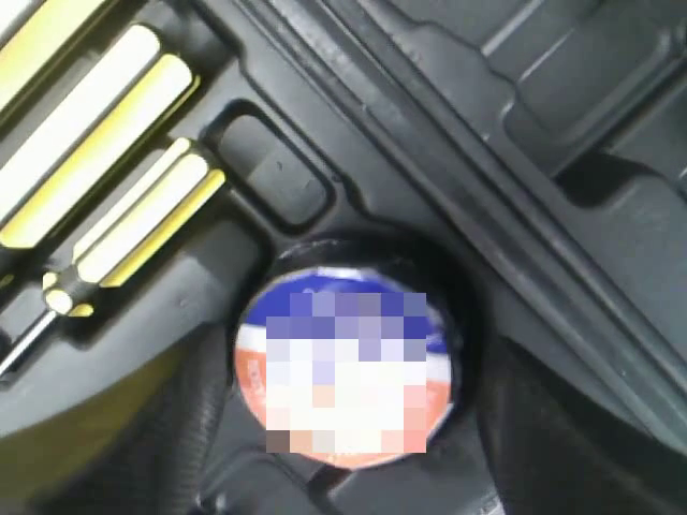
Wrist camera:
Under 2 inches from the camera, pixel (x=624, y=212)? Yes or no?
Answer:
No.
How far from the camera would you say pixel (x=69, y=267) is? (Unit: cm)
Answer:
12.8 centimetres or so.
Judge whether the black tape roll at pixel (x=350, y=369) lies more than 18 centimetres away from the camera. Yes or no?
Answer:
No.
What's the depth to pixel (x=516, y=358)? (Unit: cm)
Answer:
10.3 centimetres.
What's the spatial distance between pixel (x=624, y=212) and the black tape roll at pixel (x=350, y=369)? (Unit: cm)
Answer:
Roughly 7.0 centimetres.
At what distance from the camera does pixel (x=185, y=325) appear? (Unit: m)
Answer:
0.131 metres, roughly.
